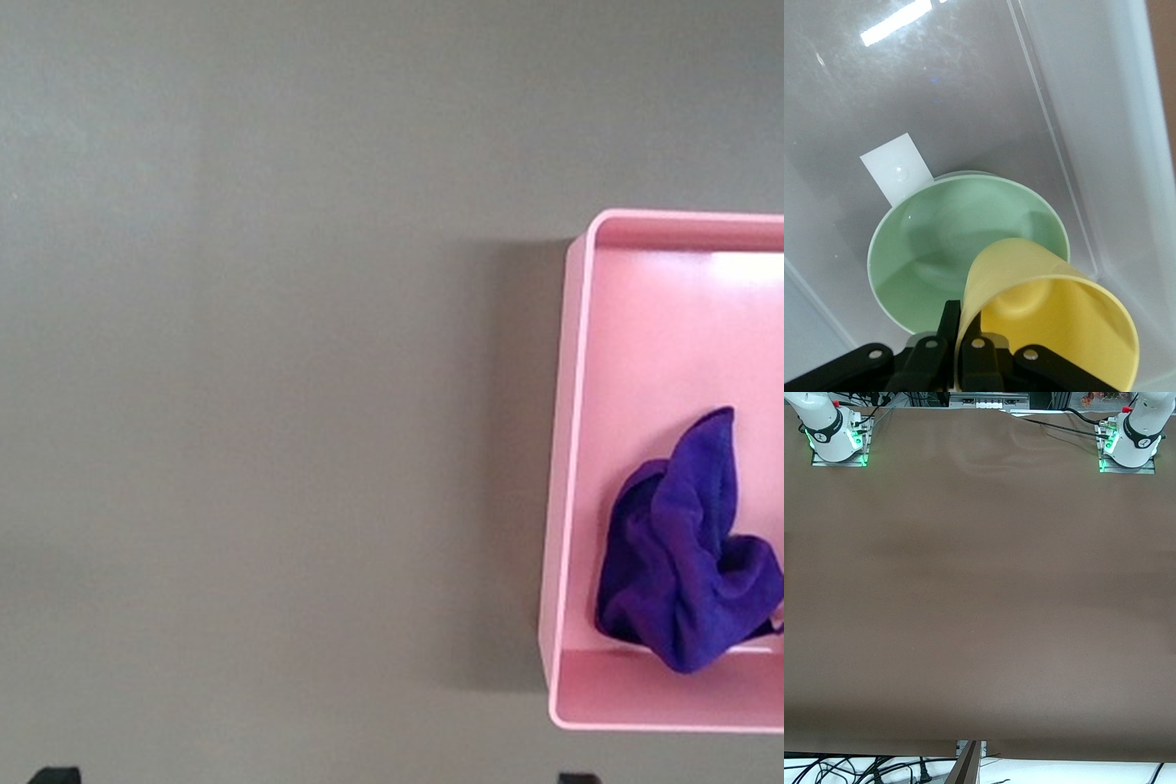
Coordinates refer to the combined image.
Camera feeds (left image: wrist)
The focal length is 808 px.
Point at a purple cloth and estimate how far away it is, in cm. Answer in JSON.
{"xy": [678, 569], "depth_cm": 53.0}
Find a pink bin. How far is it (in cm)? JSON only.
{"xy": [564, 475], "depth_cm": 50.5}
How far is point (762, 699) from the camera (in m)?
0.546
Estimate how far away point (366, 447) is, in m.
0.576
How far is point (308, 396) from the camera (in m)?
0.567
